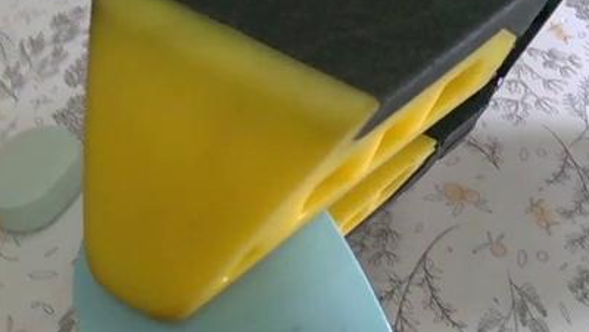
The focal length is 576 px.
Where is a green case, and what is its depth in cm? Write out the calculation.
Position in the image: (29, 176)
Opposite edges: (0, 145), (65, 209)
Size in the image = √((65 - 0)² + (209 - 145)²) = 91 px
Physical size ≈ 4.7 cm
Depth = focal length · physical size / size in the image = 576 · 4.7 / 91 = 29.7 cm
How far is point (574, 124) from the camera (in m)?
0.359
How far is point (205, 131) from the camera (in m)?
0.062
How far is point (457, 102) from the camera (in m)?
0.084
